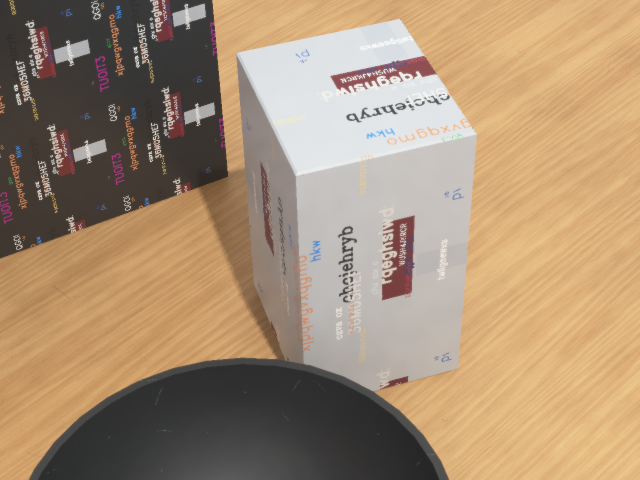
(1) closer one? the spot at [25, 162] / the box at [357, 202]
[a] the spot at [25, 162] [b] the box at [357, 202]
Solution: [b]
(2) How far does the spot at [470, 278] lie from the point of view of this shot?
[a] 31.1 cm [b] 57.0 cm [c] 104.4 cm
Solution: [b]
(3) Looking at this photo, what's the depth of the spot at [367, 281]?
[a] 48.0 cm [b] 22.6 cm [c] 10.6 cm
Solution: [a]
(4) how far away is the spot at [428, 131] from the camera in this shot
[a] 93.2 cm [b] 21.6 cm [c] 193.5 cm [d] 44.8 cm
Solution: [d]
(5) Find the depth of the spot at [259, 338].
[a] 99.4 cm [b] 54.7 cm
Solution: [b]
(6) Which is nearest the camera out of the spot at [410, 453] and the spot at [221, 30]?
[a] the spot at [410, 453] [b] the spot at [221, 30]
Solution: [a]
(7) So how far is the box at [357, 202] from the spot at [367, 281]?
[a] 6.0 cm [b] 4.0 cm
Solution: [b]
